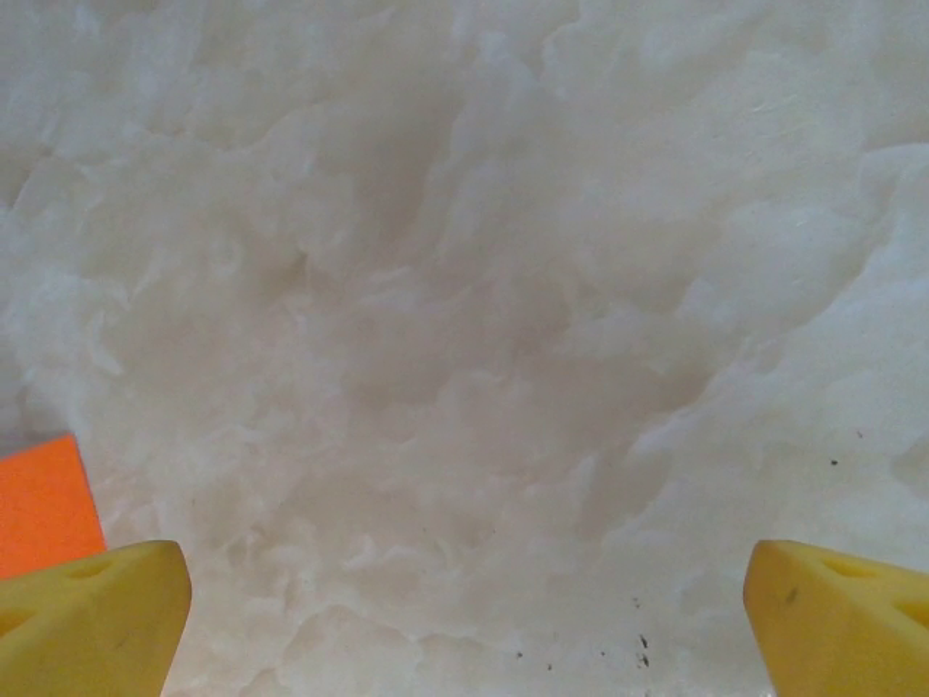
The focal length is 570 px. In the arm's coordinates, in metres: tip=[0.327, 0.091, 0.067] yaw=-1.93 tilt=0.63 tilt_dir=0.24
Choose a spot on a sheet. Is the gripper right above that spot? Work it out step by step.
Sheet: at (44, 501)
Spot straight below the gripper: (552, 502)
Gap right in the image ≈ -0.176 m
Gap up in the image ≈ -0.010 m
Image right, in the arm's axes = (cos(yaw), sin(yaw)) = (cos(-1.93), sin(-1.93)) = (-0.352, -0.936)
Image up, in the arm's axes = (-sin(yaw), cos(yaw)) = (0.936, -0.352)
Move = gap right · image right + gap up · image up = -0.176 · (-0.352, -0.936) + (-0.010) · (0.936, -0.352) = (0.053, 0.168) m
Goal = tip + move = (0.327, 0.091) + (0.053, 0.168) = (0.380, 0.259) m
Length of the move = √(0.053² + 0.168²) = 0.176 m
Lined up (within 0.02 m)? 0.176 ≥ 0.02, so no
